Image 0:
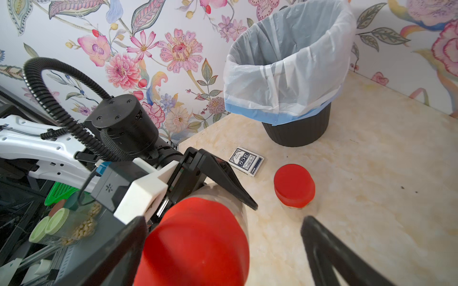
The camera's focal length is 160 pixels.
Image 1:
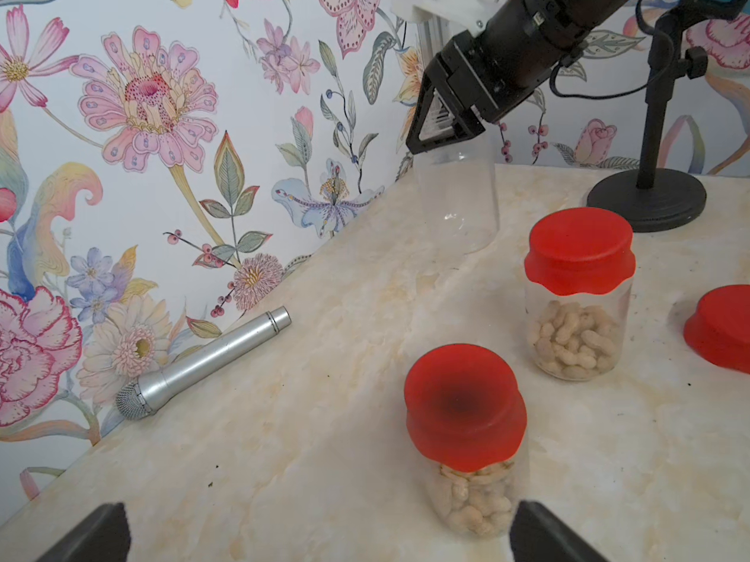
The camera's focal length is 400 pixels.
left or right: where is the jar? right
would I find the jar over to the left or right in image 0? left
